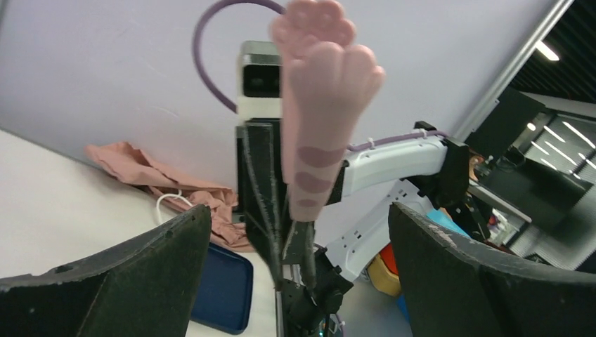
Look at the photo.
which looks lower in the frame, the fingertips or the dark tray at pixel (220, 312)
In the frame, the dark tray at pixel (220, 312) appears lower than the fingertips.
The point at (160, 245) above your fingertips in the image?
No.
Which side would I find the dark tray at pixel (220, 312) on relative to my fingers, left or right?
It's left for the dark tray.
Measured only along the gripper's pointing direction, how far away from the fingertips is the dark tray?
2.2 inches along the approach axis.
